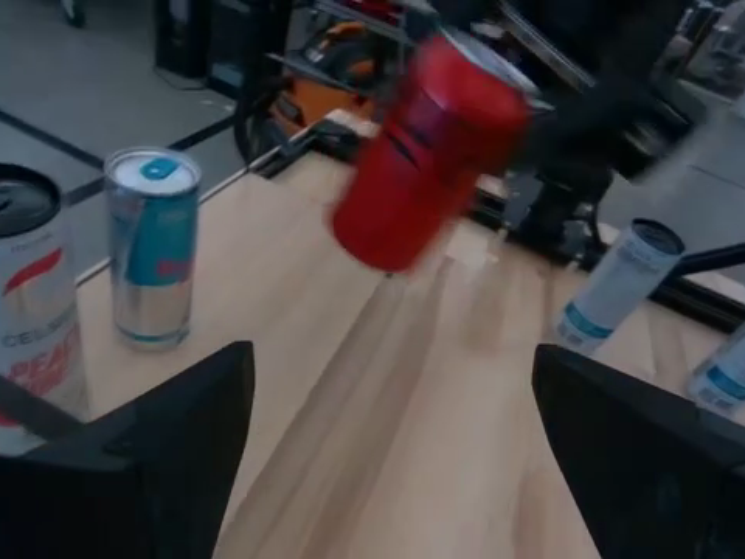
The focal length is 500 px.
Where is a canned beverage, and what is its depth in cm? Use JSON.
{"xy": [152, 176], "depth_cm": 28.9}
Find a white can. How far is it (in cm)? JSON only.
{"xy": [640, 261], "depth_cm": 48.0}
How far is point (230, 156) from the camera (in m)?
2.382
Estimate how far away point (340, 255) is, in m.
0.508
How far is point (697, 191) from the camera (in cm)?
352.2
